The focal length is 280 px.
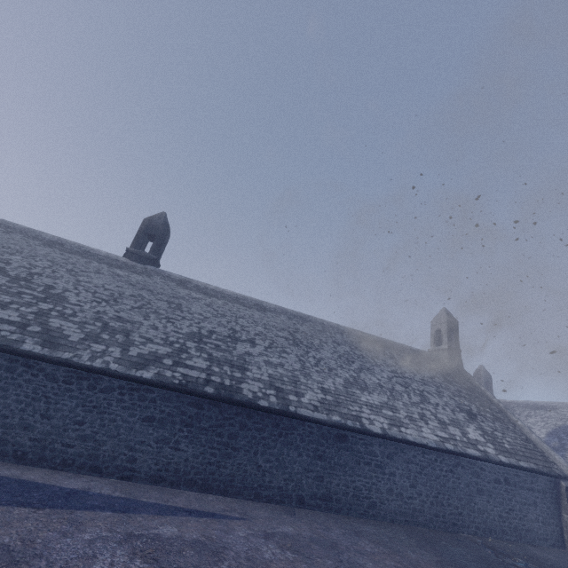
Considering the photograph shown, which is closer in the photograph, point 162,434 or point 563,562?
point 162,434

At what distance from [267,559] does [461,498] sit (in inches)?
396

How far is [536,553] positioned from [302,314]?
1450 centimetres

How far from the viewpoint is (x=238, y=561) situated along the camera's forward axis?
18.7 feet

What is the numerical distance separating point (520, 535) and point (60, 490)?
1720 centimetres

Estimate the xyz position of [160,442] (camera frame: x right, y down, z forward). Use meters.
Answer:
(-4.00, 5.12, 9.18)

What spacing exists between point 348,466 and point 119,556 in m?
8.13

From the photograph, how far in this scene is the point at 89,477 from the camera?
820cm

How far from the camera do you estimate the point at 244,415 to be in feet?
33.5

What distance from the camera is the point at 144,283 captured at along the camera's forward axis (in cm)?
1562

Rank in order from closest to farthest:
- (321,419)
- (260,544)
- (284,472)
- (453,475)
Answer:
(260,544), (284,472), (321,419), (453,475)

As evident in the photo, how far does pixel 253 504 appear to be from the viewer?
912 centimetres

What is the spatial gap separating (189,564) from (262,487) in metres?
4.87

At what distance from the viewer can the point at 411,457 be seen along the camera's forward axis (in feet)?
38.2

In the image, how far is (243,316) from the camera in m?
16.2

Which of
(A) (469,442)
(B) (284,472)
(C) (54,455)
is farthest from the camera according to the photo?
(A) (469,442)

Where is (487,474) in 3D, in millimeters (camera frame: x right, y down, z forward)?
(8942, 8358, 12469)

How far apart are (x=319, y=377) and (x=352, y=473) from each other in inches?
153

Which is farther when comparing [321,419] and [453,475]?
[453,475]

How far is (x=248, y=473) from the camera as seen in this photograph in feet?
31.7

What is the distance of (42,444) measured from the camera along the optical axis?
8.29m

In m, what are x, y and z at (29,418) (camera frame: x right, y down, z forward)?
(-7.51, 3.97, 8.39)

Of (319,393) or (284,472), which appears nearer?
(284,472)
